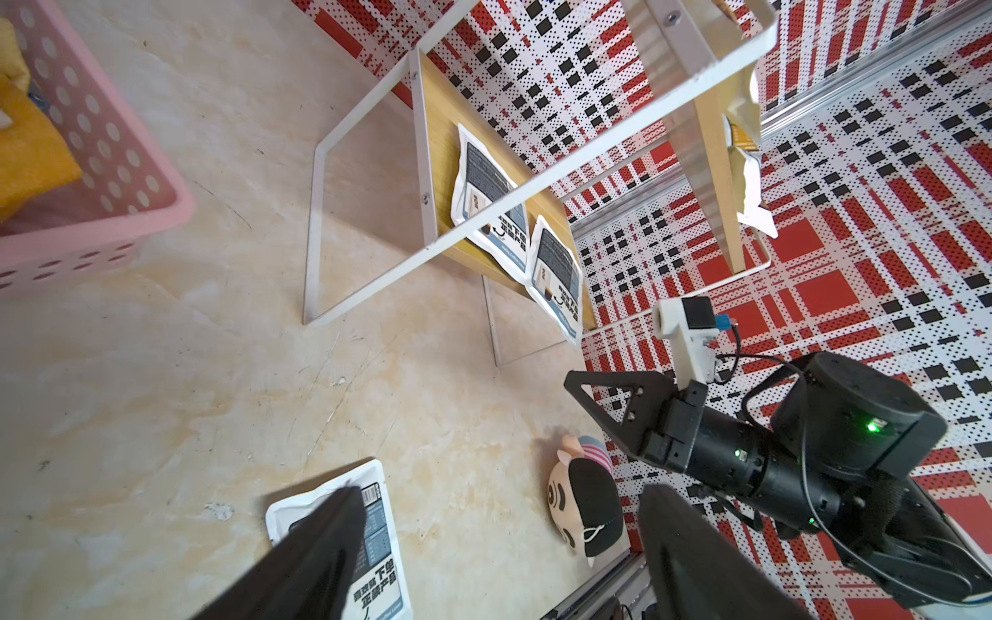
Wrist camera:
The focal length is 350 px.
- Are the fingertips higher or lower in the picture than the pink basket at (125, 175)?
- Lower.
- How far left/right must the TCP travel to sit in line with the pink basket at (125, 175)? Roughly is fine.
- 21 centimeters to the left.
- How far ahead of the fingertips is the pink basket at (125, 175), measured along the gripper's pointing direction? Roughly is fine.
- 15 centimeters.
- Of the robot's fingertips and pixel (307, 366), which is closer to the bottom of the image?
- The robot's fingertips.
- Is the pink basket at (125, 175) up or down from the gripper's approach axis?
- Up.
